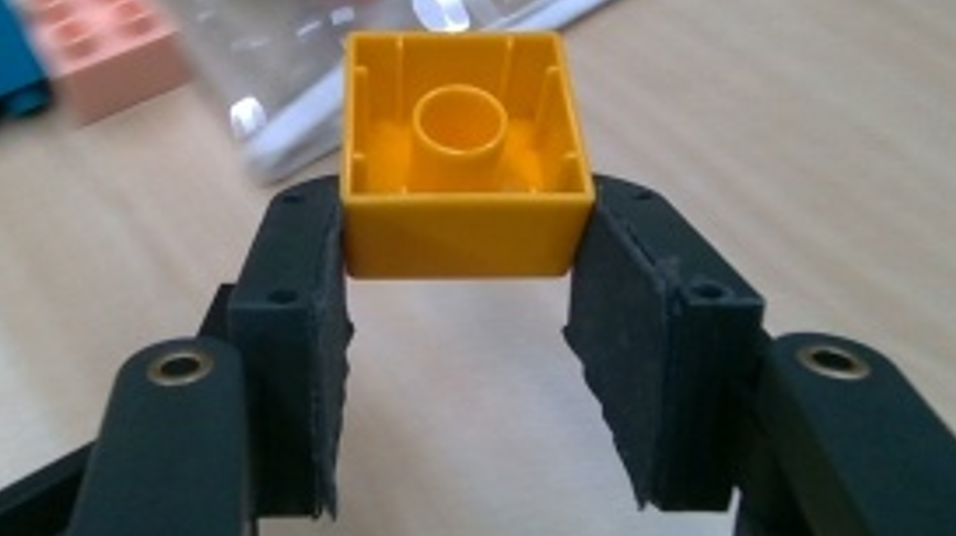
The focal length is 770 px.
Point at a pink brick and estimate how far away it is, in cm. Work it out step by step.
Location: (103, 29)
Edge pixels: (47, 64), (166, 14)
Span in the image = √((166 - 47)² + (64 - 14)²) = 129 px
Actual span ≈ 3.2 cm
Distance from the camera = focal length · actual span / span in the image = 770 · 3.2 / 129 = 19.1 cm
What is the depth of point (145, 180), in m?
0.19
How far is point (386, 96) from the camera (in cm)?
10.2
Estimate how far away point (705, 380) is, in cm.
6.9
